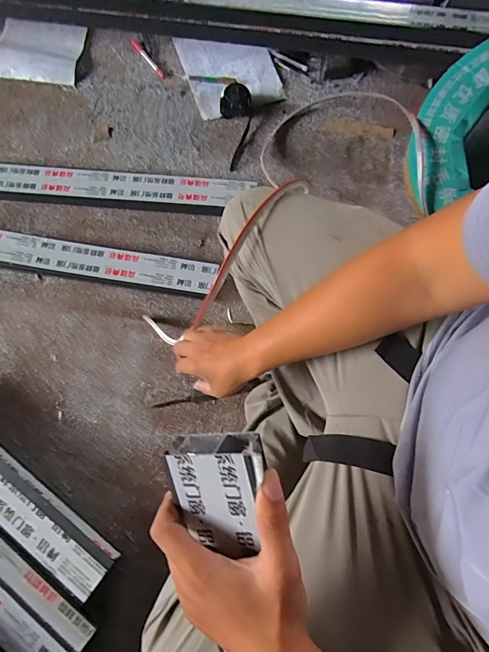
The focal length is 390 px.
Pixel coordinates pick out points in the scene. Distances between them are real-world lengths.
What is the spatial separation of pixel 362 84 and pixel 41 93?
759 mm

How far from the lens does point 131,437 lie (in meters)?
0.738

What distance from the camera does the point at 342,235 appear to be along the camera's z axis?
1.640 ft

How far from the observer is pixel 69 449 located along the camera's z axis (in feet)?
2.394

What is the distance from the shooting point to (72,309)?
2.611ft

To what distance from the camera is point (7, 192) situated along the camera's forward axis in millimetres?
832

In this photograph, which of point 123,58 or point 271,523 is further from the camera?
point 123,58

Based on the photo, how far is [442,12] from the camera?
0.786m

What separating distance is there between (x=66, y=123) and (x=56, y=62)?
0.168m

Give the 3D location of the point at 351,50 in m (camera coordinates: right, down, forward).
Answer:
(0.234, -0.605, 0.858)

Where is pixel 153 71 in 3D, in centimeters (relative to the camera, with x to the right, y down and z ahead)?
(-21.7, -60.5, 93.0)

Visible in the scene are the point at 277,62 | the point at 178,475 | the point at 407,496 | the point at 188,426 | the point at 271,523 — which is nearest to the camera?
the point at 271,523

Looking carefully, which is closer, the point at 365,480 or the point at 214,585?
the point at 214,585

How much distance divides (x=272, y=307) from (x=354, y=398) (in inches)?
7.39

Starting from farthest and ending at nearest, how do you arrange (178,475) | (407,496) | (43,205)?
(43,205), (407,496), (178,475)

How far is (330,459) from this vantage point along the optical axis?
1.461ft

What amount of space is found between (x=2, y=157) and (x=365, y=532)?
100.2 centimetres

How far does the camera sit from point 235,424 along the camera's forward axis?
745 mm

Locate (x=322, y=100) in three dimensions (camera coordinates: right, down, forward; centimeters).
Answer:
(18.3, -52.6, 91.4)

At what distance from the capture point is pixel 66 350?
77.5 centimetres

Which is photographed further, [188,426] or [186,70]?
[186,70]

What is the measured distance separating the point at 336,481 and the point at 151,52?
1033mm

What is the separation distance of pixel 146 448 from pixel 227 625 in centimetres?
48.8
